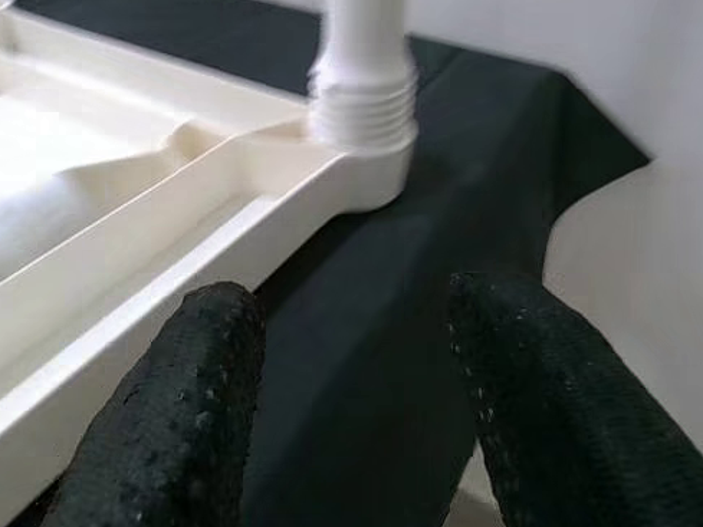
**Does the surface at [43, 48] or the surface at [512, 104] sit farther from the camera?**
surface at [512, 104]

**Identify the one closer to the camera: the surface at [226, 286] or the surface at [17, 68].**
surface at [226, 286]

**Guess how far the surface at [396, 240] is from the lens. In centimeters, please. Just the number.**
27.2

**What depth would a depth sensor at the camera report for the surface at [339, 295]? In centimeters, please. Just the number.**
24.4

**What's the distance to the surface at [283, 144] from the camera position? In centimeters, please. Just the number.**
27.6

